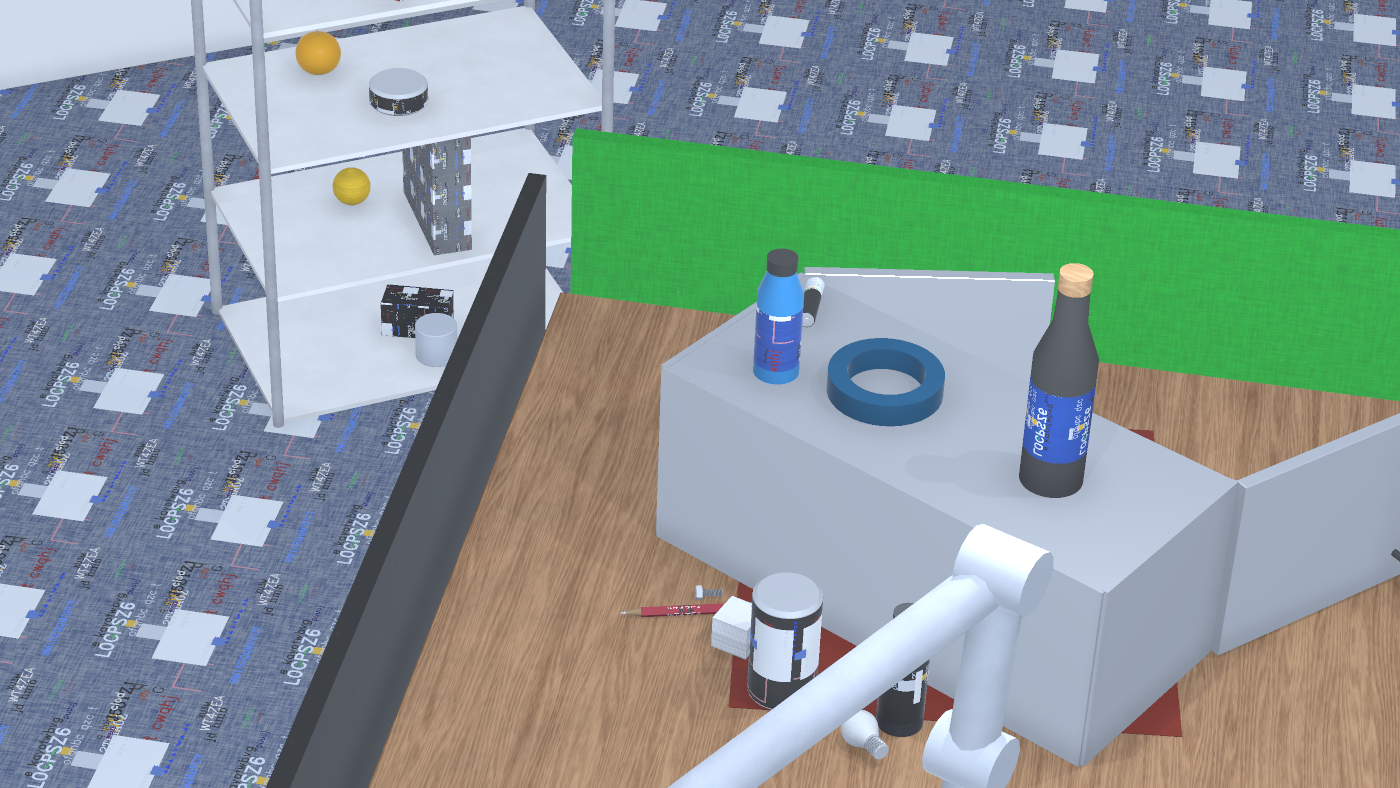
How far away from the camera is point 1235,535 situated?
3005 millimetres

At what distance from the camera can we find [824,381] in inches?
121.39

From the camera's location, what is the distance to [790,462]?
119.30 inches

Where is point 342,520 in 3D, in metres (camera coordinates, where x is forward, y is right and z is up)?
(4.521, -0.508, -0.180)

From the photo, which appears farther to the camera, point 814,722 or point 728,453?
point 728,453

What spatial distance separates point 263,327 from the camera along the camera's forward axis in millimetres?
4889

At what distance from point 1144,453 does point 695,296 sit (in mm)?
804

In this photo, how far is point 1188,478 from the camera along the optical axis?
2.977 metres

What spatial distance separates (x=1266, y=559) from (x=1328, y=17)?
2.961m

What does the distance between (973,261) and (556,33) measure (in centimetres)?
223.3

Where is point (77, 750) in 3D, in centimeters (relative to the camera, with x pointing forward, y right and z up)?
(411.5, -80.6, -46.1)

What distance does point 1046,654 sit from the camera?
9.568 feet

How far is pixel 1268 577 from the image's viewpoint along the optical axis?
3068mm

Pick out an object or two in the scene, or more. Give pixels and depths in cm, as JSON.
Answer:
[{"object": "cube", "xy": [732, 627], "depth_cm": 304.9}, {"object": "bottle", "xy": [1061, 393], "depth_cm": 287.6}]

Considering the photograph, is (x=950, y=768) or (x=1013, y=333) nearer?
(x=950, y=768)

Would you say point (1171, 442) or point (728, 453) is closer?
point (728, 453)

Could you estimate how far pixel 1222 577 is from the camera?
3.042 m

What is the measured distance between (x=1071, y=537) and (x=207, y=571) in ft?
6.025
